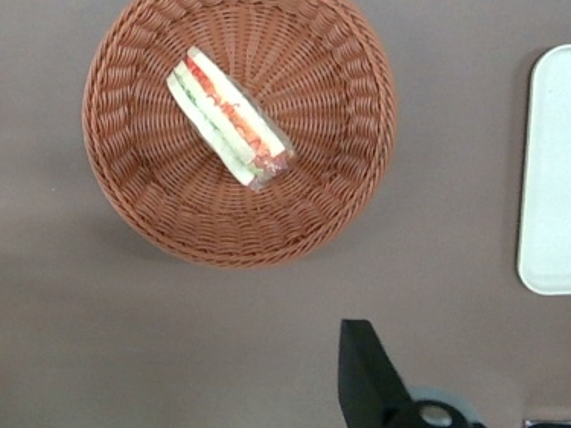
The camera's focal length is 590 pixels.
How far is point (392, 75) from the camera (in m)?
0.541
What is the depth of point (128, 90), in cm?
58.5
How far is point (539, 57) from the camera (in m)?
0.594
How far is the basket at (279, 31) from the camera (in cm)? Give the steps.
True span ≈ 28.9 cm
Edge pixels: (86, 135), (393, 91)
Apparent span = sqrt((393 - 86)^2 + (135 - 91)^2) = 310 px
Depth = focal length * true span / apparent span = 590 * 28.9 / 310 = 55.0 cm
